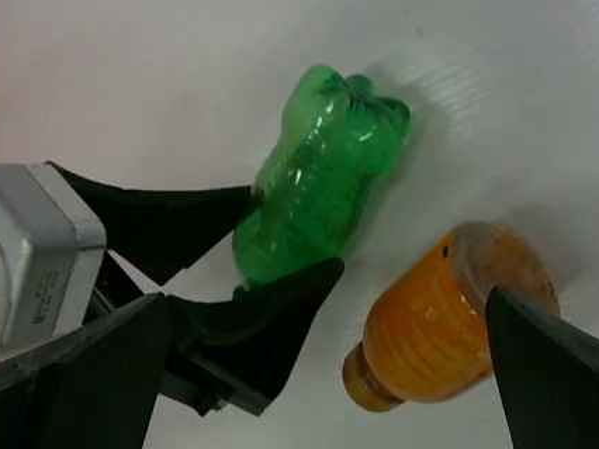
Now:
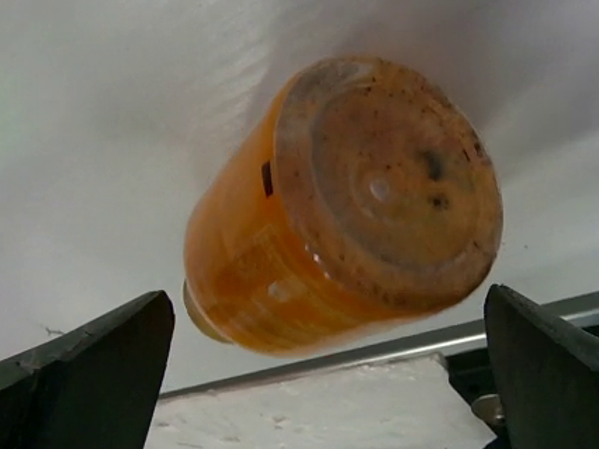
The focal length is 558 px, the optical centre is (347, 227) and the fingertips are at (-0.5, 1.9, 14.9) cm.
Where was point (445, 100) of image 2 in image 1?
[536, 260]
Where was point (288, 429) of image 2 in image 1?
out of view
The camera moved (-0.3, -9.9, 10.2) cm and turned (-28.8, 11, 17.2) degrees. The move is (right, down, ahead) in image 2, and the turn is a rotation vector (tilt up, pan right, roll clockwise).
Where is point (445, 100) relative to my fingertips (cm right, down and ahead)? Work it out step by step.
In image 1: (536, 260)
Lens distortion: small
With the camera's turn undone = (536, 260) rotated by (28.8, -11, -17.2) degrees = (394, -78)
Disparity in y = -78 - 100 = -178 px
Pixels from centre = -78 - 227 = -305 px
Depth = (focal length · move down - pixels from centre · move ahead) / disparity = (558 · (-9.9) - (-305) · 10.2) / (-178) = (-5524.2 - (-3111)) / (-178) = -2413.2 / (-178) = 13.6 cm
Right of the camera = (x - centre x) · depth / focal length = (445 - 347) · 13.6 / 558 = 2.4 cm
Down from the camera = (y - centre y) · depth / focal length = (100 - 227) · 13.6 / 558 = -3.1 cm
Offset = (right, down, depth) - fingertips = (2.4, -3.1, 13.6) - (-0.5, 1.9, 14.9) = (2.9, -5.0, -1.3) cm
Is that point where the fingertips would close? no
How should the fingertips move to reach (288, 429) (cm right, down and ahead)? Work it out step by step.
In image 1: out of view, so can't triangulate
Depth by eye ≈ 34.0 cm
Right of the camera = (x - centre x) · depth / focal length = (288 - 347) · 34.0 / 558 = -3.6 cm
Down from the camera = (y - centre y) · depth / focal length = (429 - 227) · 34.0 / 558 = 12.3 cm
Offset = (right, down, depth) - fingertips = (-3.6, 12.3, 34.0) - (-0.5, 1.9, 14.9) = (-3.1, 10.4, 19.1) cm
Is that point where the fingertips would close? no
